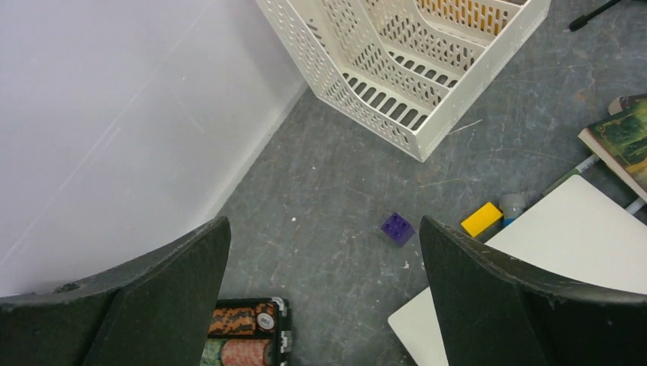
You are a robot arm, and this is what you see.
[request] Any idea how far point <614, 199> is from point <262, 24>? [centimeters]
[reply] 58 centimeters
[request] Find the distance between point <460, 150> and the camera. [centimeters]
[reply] 51 centimeters
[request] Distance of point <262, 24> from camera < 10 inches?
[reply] no
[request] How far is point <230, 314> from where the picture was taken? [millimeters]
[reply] 498 millimeters
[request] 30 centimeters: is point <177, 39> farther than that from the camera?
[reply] yes
